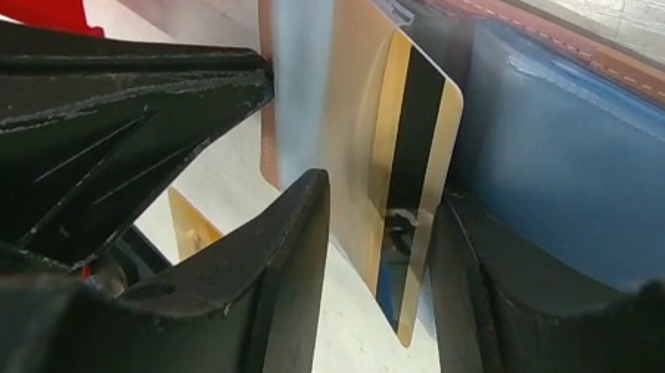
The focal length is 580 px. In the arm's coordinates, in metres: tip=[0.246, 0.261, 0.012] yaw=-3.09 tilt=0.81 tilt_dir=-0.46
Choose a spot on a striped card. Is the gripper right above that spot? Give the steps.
Striped card: at (395, 165)
Where the gripper would land: (377, 184)
Error right in the image ≈ 0.011 m
Error up in the image ≈ 0.013 m
Image right, in the arm's axes = (cos(yaw), sin(yaw)) = (cos(-3.09), sin(-3.09)) = (-0.999, -0.052)
Image up, in the arm's axes = (-sin(yaw), cos(yaw)) = (0.052, -0.999)
Move = error right × image right + error up × image up = 0.011 × (-0.999, -0.052) + 0.013 × (0.052, -0.999) = (-0.010, -0.014) m
Target = tip + move = (0.246, 0.261) + (-0.010, -0.014) = (0.236, 0.247) m
Distance to move = √((-0.010)² + (-0.014)²) = 0.017 m
Lined up (within 0.02 m)? 0.017 < 0.02, so yes
